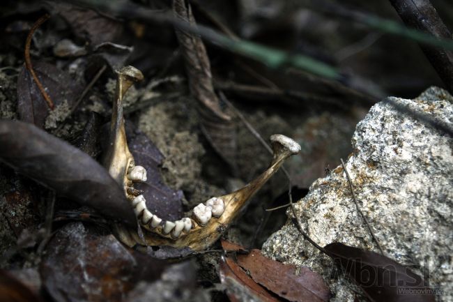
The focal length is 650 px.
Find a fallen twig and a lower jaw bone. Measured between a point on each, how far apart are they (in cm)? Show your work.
Fallen twig: at (29, 60), depth ≈ 40.2 cm
Lower jaw bone: at (215, 210), depth ≈ 36.6 cm
Offset in the image plane ≈ 14.5 cm
Depth offset = 40.2 − 36.6 = 3.6 cm
Straight-line distance = √(offset in the image plane² + depth offset²) = √(14.5² + 3.6²) = 14.9 cm
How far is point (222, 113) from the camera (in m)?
0.454
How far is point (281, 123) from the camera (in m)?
0.505
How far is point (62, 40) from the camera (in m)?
0.438
